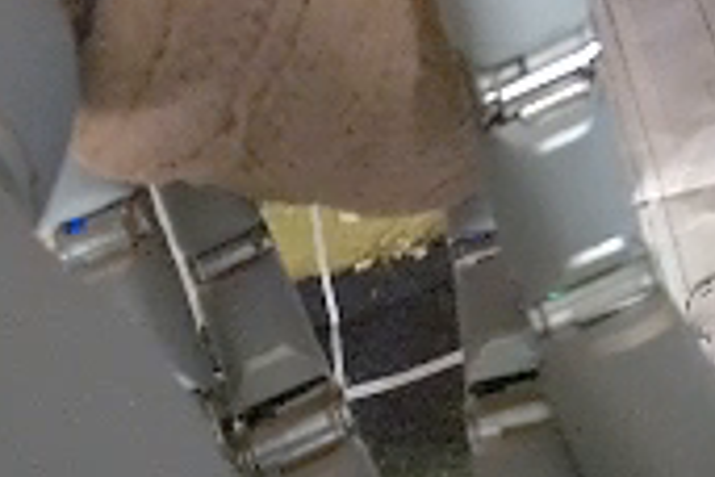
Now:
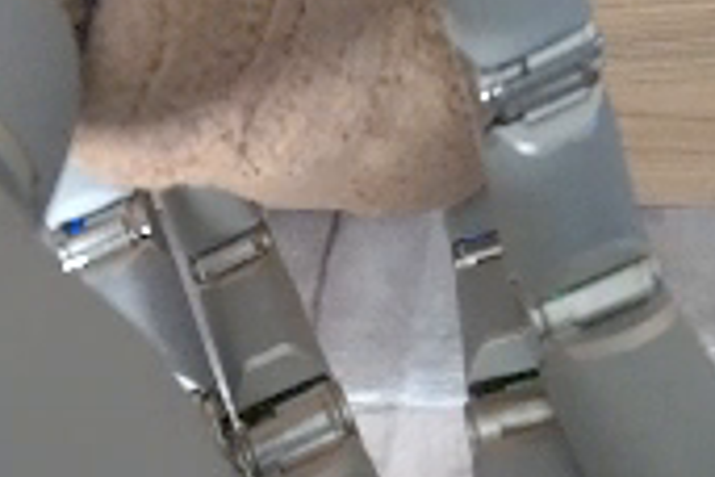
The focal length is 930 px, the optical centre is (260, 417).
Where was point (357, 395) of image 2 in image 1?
hidden
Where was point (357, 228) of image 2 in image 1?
out of view
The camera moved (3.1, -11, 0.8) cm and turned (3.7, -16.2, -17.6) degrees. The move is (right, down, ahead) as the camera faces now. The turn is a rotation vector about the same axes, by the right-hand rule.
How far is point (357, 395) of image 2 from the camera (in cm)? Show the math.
Match in image 1: hidden, so can't triangulate
Estimated depth ~ 54.4 cm
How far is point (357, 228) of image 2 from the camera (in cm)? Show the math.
Match in image 1: out of view, so can't triangulate
Estimated depth ~ 59.5 cm
